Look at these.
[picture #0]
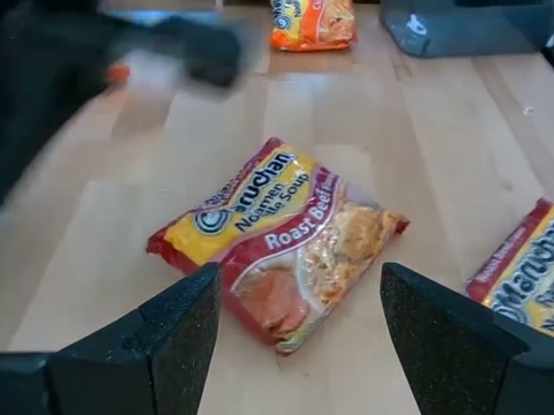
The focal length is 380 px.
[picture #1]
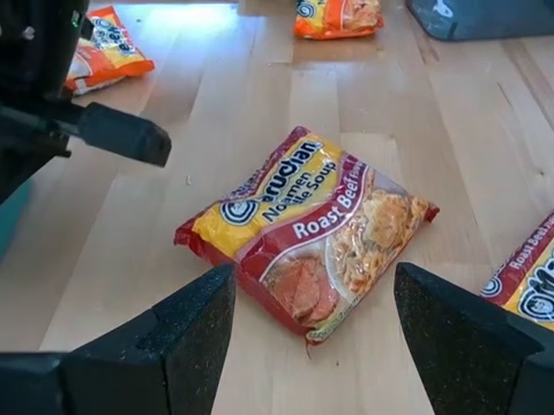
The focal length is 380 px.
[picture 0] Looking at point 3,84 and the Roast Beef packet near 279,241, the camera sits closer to point 3,84.
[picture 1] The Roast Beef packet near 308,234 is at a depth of 0.22 m.
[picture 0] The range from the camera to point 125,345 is 0.06 m.
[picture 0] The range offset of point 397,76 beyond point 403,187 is 0.11 m.
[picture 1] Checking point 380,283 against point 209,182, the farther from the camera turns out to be point 209,182.
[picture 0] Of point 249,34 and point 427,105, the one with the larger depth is point 249,34.
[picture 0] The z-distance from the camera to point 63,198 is 0.29 m.
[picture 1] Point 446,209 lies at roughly 0.28 m from the camera.
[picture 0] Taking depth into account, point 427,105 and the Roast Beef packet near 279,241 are 0.26 m apart.
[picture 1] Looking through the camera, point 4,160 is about 0.19 m away.
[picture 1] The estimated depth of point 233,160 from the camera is 0.32 m.
